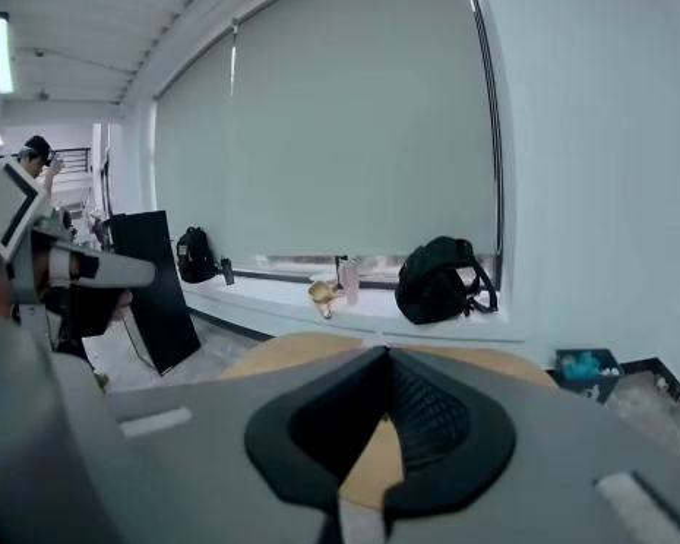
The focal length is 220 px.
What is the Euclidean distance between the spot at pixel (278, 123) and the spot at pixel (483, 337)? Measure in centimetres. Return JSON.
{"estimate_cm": 166.2}
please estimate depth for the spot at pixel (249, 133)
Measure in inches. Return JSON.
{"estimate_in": 54.0}
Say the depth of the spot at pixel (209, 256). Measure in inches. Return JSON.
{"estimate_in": 80.2}
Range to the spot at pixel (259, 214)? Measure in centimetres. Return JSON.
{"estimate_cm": 154.0}
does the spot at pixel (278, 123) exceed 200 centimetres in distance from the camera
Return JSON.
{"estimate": false}
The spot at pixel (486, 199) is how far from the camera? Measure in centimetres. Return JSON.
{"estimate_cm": 84.2}
